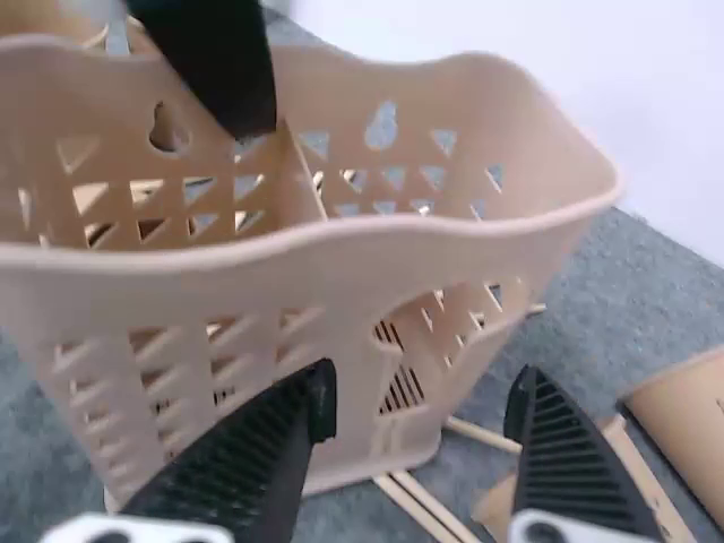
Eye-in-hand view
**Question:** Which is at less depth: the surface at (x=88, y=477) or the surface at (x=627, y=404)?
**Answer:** The surface at (x=88, y=477)

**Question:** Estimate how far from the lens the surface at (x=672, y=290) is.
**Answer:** Around 36.4 centimeters

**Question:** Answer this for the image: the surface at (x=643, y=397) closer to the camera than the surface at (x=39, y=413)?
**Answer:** Nope

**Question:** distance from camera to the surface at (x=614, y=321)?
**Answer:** Around 33.1 centimeters

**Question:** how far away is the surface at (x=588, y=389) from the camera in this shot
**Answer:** Around 29.3 centimeters

